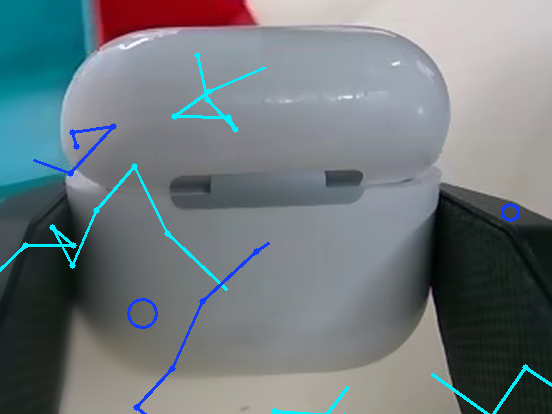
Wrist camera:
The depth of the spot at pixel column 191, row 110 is 7.9 cm.
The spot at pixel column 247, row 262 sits 8.5 cm from the camera.
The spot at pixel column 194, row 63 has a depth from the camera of 8.0 cm.
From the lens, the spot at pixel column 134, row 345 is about 8.7 cm away.
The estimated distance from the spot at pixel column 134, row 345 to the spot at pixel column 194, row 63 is 3.8 cm.
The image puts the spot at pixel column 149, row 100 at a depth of 7.8 cm.
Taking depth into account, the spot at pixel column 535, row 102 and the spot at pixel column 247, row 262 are 24.4 cm apart.
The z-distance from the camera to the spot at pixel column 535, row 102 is 29.3 cm.
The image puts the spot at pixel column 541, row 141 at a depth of 27.3 cm.
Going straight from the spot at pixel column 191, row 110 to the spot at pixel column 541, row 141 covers 22.7 cm.
